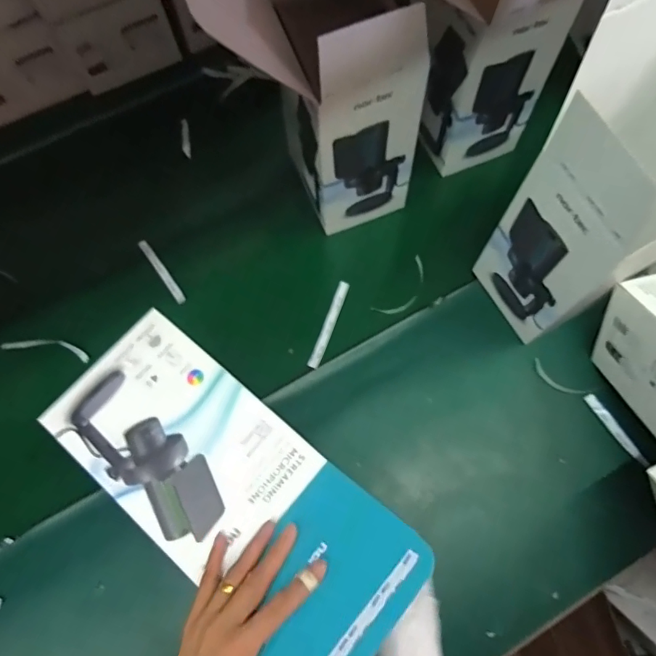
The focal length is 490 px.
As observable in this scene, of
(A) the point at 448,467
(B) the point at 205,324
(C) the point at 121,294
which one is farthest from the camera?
(C) the point at 121,294

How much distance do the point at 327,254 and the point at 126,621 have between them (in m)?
0.511

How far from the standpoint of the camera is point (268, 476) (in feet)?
1.449

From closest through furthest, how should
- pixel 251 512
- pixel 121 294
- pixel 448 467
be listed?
pixel 251 512
pixel 448 467
pixel 121 294

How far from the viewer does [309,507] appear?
16.75 inches

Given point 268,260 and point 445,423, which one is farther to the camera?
point 268,260

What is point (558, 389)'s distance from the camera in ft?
1.920

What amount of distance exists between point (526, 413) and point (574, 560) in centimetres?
15.8

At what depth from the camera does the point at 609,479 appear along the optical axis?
53.8cm

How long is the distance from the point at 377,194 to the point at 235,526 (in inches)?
16.78

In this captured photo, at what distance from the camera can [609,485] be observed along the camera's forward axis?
0.534 metres

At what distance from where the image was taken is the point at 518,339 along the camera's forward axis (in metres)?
0.607

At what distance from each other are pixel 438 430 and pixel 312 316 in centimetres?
25.7

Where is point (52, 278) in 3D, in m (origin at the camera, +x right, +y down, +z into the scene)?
(-0.426, -0.077, 0.763)

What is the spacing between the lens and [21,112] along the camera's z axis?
2.571ft

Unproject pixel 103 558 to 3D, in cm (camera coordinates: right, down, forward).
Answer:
(-24.7, 25.5, 54.3)

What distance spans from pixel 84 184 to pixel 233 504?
2.024 ft

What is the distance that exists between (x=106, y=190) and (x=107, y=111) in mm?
132

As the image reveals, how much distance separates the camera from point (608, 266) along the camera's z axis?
0.405m

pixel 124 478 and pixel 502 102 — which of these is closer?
pixel 124 478

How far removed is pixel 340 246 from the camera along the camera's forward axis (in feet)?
2.352

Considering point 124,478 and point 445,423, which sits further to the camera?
point 445,423

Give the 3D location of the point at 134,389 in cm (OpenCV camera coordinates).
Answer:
(-18.7, 5.9, 47.6)
